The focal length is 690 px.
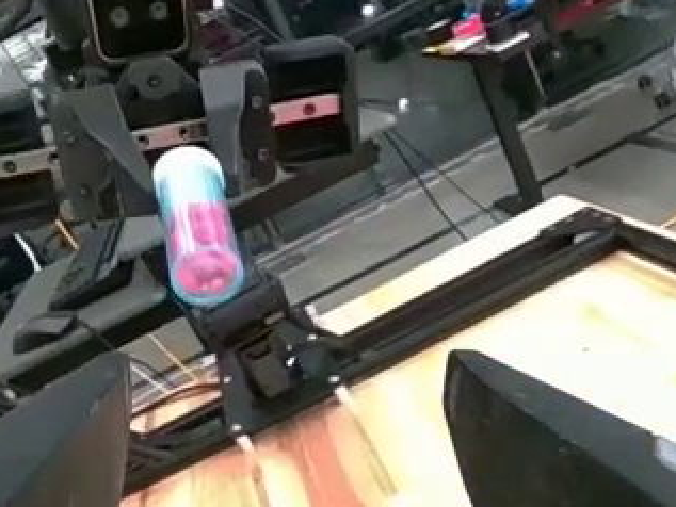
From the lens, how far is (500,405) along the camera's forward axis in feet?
0.30

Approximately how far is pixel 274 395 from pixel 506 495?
2.033 ft

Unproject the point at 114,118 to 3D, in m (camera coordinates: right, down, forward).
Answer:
(-0.095, -0.058, 0.283)

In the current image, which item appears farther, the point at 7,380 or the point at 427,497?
the point at 7,380

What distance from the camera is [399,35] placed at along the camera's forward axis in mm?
3546

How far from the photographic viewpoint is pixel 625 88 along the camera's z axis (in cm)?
373.4

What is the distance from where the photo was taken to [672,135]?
10.156 ft

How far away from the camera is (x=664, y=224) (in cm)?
248.0

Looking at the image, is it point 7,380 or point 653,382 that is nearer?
point 653,382

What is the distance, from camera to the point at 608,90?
377.1 cm

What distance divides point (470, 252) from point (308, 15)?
299.7 centimetres

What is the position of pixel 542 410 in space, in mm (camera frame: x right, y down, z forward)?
(24, 19, 86)

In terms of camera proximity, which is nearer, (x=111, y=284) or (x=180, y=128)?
(x=180, y=128)

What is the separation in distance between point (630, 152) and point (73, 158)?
10.323ft

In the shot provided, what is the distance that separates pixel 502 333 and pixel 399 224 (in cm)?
269.0

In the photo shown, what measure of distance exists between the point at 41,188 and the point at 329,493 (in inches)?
14.50

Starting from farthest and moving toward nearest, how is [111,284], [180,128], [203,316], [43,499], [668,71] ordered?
1. [668,71]
2. [111,284]
3. [203,316]
4. [180,128]
5. [43,499]

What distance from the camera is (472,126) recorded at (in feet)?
12.25

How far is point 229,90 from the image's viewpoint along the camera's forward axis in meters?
0.28

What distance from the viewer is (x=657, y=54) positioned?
3.60m

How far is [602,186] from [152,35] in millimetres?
2868

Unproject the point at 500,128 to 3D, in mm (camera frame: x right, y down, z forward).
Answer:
(602, -477, 2764)

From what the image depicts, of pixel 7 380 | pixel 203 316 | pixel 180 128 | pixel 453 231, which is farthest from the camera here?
pixel 453 231
